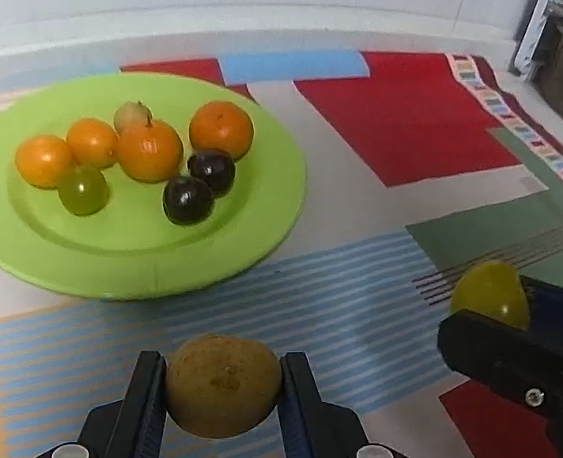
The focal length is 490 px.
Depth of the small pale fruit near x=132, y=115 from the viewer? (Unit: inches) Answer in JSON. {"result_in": 12.1}
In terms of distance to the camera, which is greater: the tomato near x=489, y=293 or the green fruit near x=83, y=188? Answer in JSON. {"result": "green fruit"}
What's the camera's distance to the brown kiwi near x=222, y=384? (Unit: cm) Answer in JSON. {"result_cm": 10.1}
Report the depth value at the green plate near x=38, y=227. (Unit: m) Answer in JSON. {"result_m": 0.244}
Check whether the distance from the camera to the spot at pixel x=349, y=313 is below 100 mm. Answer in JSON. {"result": false}
